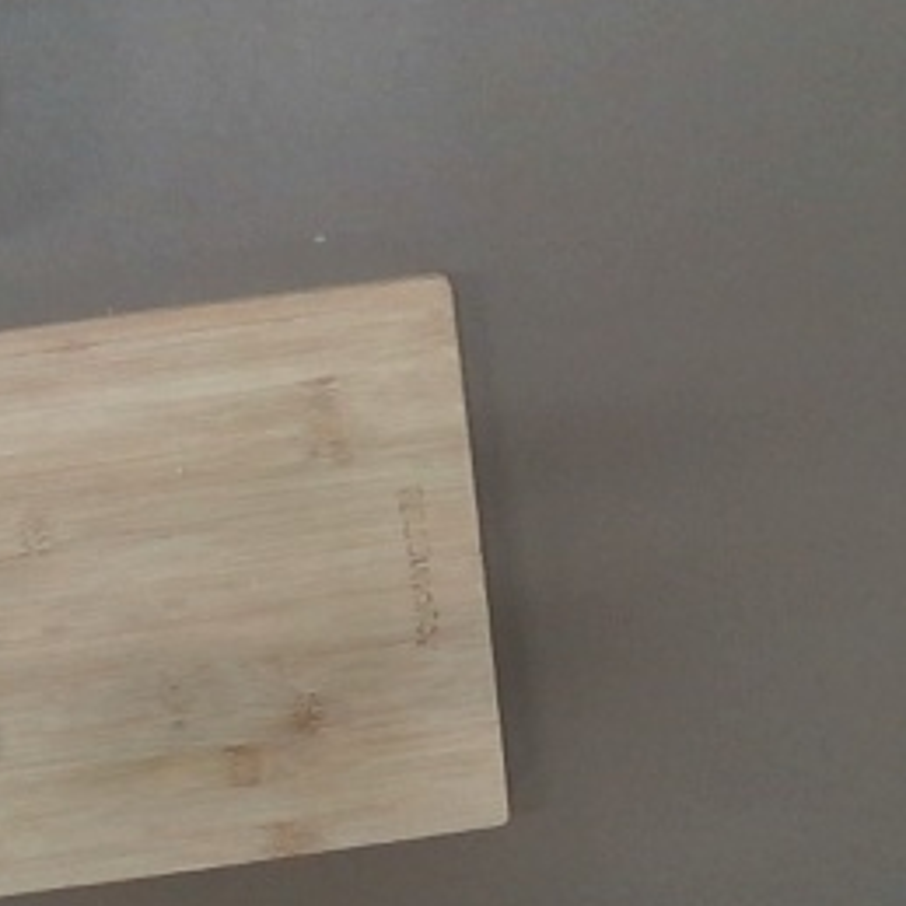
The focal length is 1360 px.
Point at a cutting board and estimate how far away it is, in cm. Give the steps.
Location: (159, 617)
Edge pixels: (38, 330), (115, 878)
Span in pixels = sqrt((115 - 38)^2 + (878 - 330)^2) = 553 px
Physical span ≈ 23.6 cm
Distance = focal length * physical span / span in pixels = 1360 * 23.6 / 553 = 58.0 cm
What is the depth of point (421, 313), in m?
0.541
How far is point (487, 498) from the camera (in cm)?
56.9
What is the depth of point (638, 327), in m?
0.559
